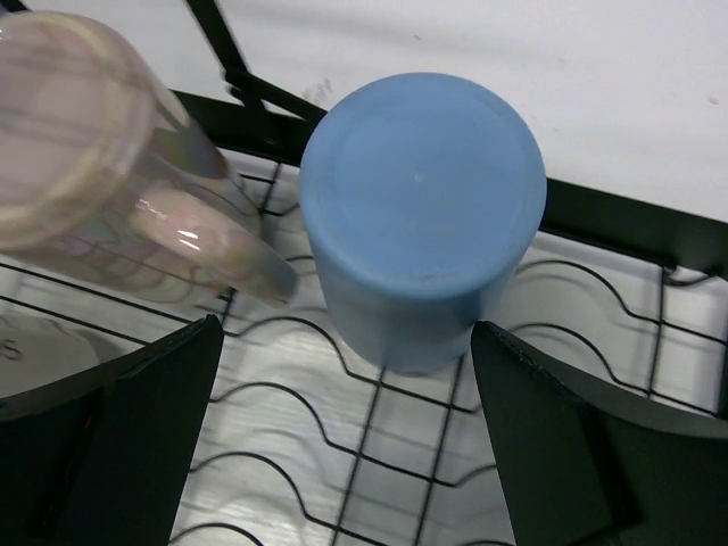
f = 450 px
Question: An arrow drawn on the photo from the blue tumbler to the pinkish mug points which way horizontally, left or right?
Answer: Left.

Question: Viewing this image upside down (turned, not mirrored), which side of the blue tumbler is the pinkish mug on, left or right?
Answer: Right.

